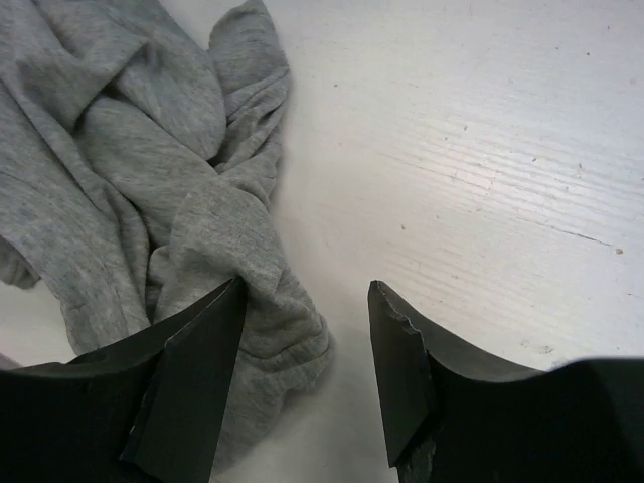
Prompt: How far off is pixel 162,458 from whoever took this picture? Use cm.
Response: 7.7

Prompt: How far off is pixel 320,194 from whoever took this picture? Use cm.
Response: 19.4

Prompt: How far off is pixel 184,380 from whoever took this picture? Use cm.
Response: 8.7

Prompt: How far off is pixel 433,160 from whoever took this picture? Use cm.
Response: 18.8

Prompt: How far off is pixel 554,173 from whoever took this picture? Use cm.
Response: 17.6

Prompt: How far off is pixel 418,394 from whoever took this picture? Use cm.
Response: 8.4

